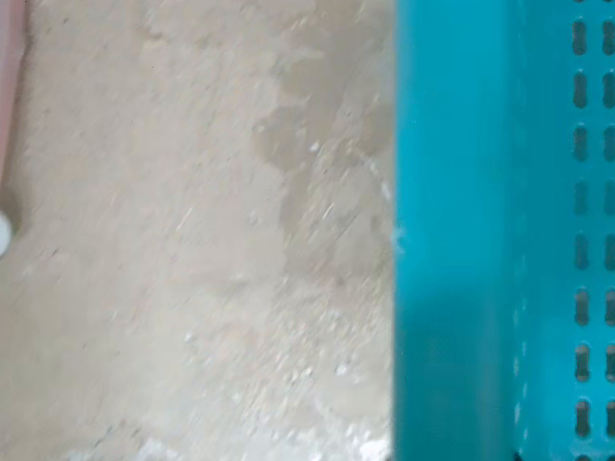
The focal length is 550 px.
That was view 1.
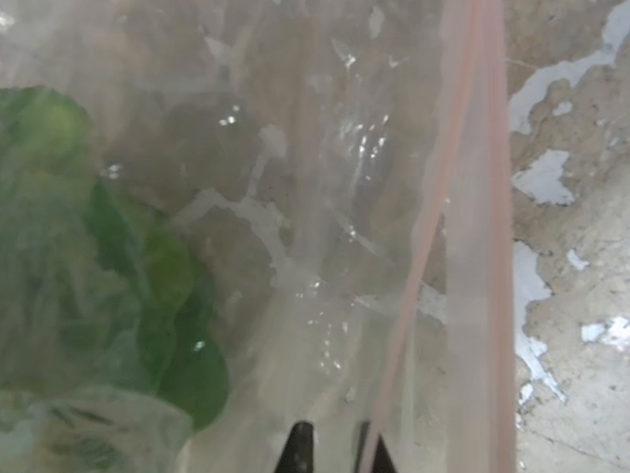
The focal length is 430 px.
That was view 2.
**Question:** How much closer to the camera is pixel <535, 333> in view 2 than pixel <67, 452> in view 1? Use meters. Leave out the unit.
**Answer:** 0.063

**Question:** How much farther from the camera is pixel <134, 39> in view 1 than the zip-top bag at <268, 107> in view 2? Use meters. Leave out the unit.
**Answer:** 0.031

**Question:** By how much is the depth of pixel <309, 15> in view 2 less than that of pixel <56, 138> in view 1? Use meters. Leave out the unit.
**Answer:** 0.052

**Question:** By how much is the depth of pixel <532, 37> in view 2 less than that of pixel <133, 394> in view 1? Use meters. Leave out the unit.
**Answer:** 0.076

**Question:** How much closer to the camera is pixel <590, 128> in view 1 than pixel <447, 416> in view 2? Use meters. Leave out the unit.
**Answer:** 0.025

